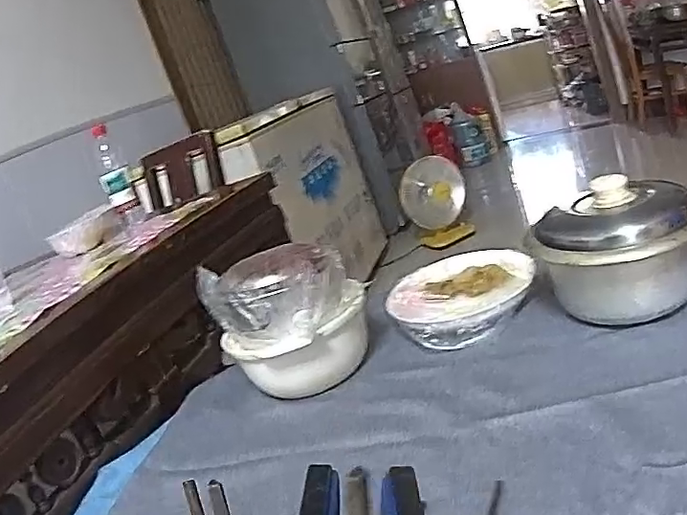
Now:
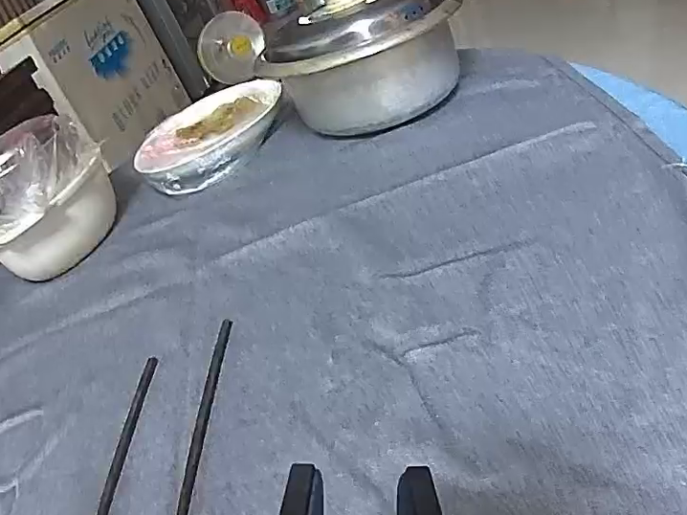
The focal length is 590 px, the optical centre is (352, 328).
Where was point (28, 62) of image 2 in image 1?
[267, 178]
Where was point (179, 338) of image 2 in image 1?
[448, 488]
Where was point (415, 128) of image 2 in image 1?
[660, 327]
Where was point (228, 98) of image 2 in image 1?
[475, 260]
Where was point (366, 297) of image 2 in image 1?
[629, 480]
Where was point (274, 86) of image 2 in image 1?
[527, 262]
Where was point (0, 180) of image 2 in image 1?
[270, 298]
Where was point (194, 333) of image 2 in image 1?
[463, 486]
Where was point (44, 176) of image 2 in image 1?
[313, 305]
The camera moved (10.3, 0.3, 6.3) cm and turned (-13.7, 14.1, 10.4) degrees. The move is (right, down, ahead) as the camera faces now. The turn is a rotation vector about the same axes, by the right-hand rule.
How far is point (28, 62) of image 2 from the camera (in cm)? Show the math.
Same point in image 1: (267, 178)
Lens distortion: too large to triangulate
Estimated depth ≈ 88.8 cm
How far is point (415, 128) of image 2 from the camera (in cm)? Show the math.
Same point in image 1: (660, 327)
Lens distortion: too large to triangulate
Estimated depth ≈ 53.2 cm
